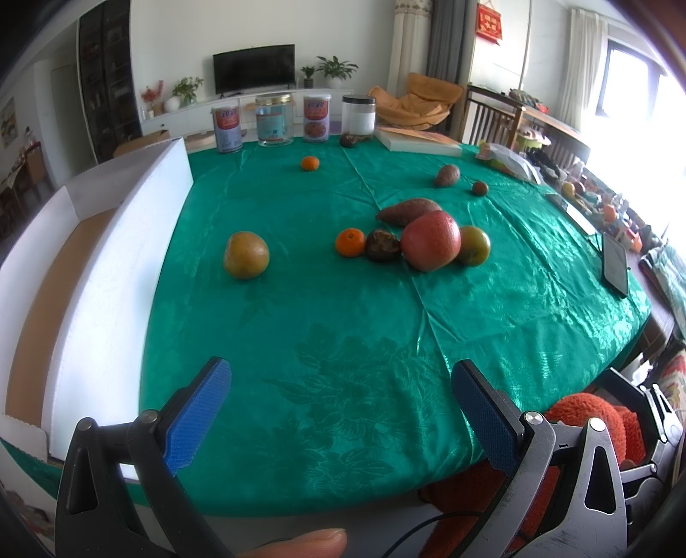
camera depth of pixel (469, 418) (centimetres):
8.7
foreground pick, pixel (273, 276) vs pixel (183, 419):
pixel (183, 419)
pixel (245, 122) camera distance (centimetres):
224.4
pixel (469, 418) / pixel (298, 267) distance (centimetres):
22.7
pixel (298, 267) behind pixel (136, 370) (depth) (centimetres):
10.6
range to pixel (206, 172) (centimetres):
44.8
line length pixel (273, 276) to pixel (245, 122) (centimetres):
273.1
